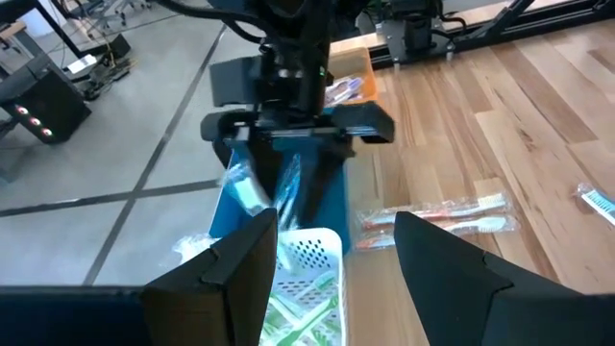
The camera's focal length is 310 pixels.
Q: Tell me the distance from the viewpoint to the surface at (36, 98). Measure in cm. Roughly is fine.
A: around 261 cm
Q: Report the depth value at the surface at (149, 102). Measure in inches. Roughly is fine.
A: around 116 in
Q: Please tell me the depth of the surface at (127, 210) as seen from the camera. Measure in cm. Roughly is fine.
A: around 196 cm
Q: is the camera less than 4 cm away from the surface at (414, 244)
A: no
